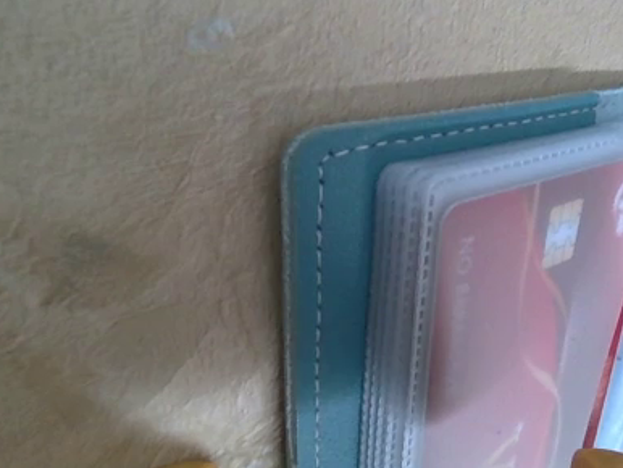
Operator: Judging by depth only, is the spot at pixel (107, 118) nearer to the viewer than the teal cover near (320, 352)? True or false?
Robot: True
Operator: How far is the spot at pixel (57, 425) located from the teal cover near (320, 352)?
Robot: 1.4 in
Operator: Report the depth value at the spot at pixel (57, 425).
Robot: 3.1 in
